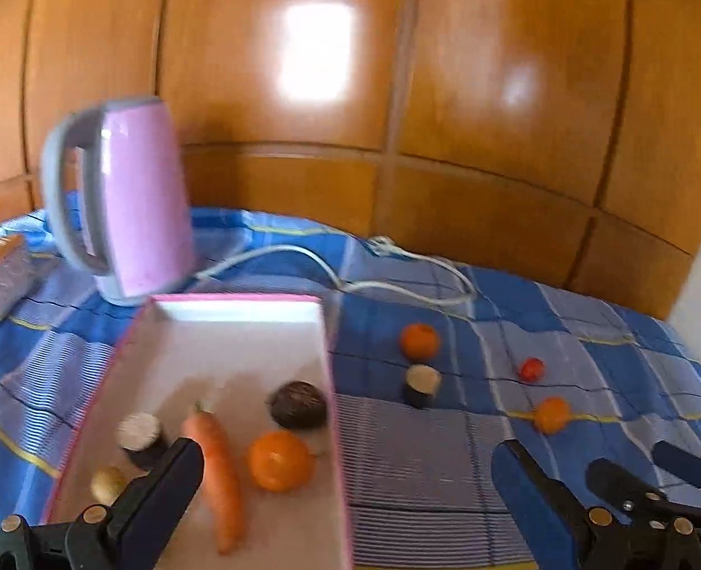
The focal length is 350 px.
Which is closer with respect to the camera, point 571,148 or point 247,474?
point 247,474

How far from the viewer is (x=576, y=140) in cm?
45.3

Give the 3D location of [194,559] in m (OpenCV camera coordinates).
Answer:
(-0.093, 0.155, 0.138)

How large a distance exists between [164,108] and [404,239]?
405 millimetres

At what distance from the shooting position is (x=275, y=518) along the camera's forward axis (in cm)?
17.4

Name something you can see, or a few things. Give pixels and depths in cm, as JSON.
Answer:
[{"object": "dark round fruit", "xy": [299, 405], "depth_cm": 23.3}, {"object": "pink kettle", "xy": [125, 200], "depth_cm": 30.5}, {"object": "pink-rimmed tray", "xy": [238, 341], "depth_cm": 32.0}, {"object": "carrot", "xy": [218, 481], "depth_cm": 17.2}, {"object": "small yellowish fruit", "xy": [107, 484], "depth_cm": 14.9}]

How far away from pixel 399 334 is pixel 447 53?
41.4 centimetres

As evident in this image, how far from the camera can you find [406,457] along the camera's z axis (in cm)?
23.3

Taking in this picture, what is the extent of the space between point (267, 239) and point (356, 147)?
0.198 metres

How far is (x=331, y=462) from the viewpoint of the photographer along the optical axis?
8.51 inches

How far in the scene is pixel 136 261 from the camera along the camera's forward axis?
1.107 ft

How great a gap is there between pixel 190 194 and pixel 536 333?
570 mm

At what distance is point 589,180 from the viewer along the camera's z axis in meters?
0.481

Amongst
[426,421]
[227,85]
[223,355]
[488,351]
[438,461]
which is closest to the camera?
[438,461]

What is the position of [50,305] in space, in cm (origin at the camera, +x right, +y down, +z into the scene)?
(-41.4, 0.7, 34.4)

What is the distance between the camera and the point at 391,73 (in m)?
0.438

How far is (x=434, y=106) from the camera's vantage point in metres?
0.457

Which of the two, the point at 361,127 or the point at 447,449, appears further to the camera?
the point at 361,127
